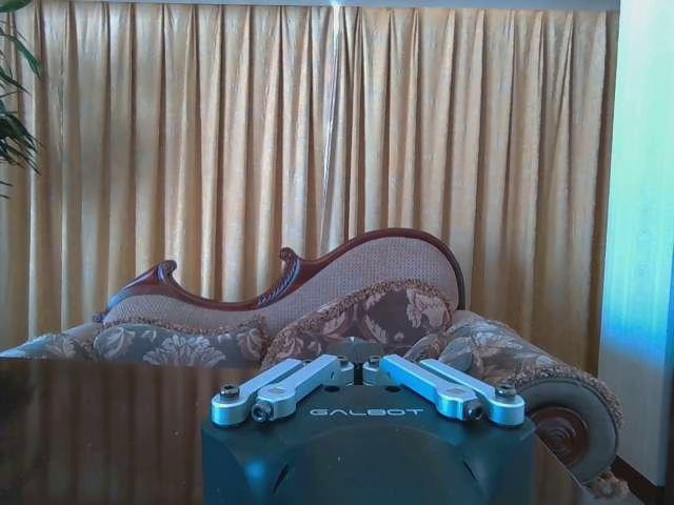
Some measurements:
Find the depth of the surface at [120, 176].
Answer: 8.0 ft, roughly.
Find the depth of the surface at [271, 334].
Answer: 5.7 ft, roughly.
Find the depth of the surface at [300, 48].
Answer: 7.7 ft, roughly.
